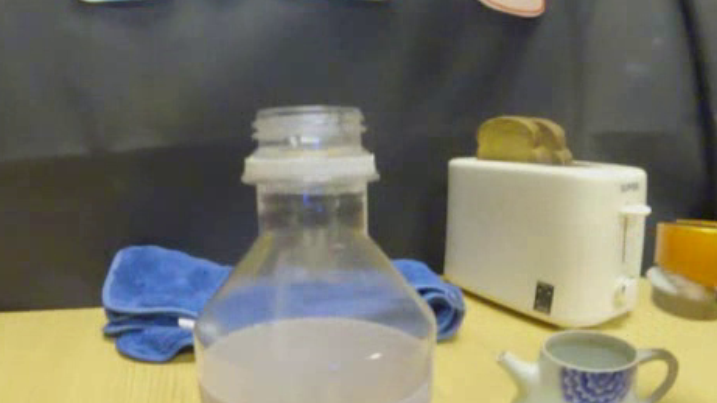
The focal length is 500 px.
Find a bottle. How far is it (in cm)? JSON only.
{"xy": [313, 330], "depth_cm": 10.7}
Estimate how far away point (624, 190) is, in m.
0.393
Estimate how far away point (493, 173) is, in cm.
46.7
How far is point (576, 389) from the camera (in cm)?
21.9
